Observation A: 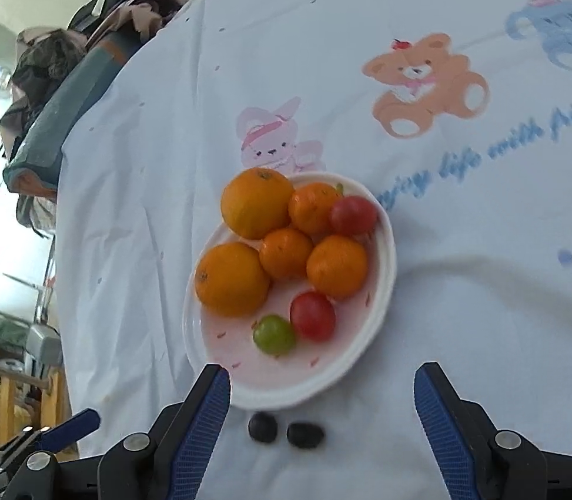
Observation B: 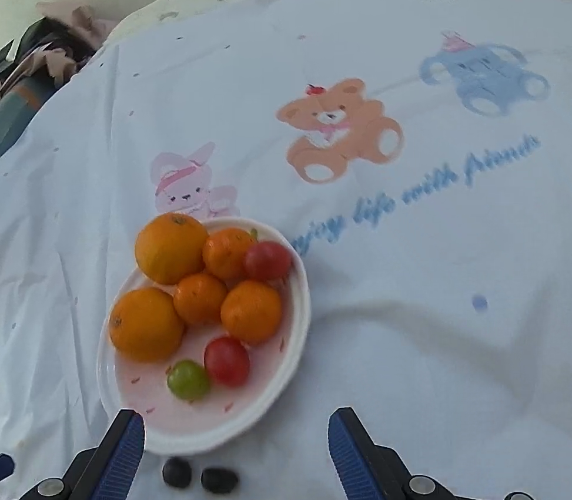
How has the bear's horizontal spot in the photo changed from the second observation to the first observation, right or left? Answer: right
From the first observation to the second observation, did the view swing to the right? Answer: yes
